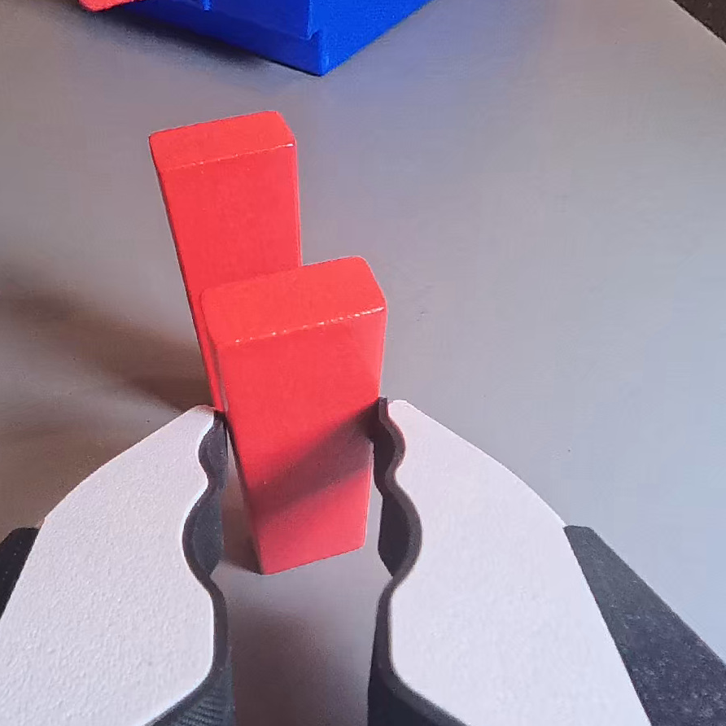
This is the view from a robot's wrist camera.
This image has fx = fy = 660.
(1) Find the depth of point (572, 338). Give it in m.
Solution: 0.234 metres
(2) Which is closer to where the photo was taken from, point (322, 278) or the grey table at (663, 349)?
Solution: point (322, 278)
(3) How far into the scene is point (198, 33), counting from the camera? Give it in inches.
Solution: 14.9 inches
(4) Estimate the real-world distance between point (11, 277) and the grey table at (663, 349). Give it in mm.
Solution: 238 millimetres
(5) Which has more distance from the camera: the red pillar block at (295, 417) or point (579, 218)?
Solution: point (579, 218)
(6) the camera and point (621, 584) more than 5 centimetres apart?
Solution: yes
